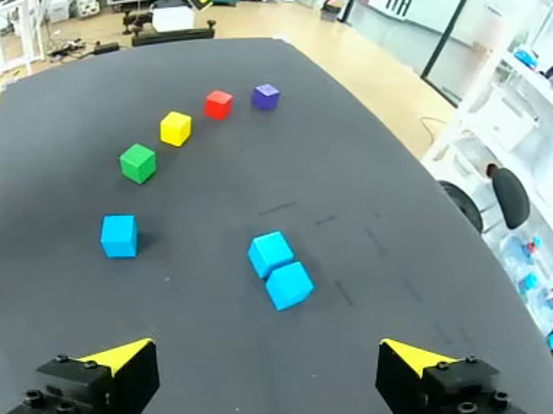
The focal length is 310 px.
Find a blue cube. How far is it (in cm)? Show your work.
Location: (290, 284)
Opposite edges: (269, 295), (308, 276)
Apparent size = √((308 - 269)² + (295 - 276)²) = 43 px
True size ≈ 4.0 cm
Distance = focal length × true size / apparent size = 310 × 4.0 / 43 = 28.8 cm
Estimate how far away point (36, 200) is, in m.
0.274
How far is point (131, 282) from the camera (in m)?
0.260
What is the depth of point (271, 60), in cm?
56.8
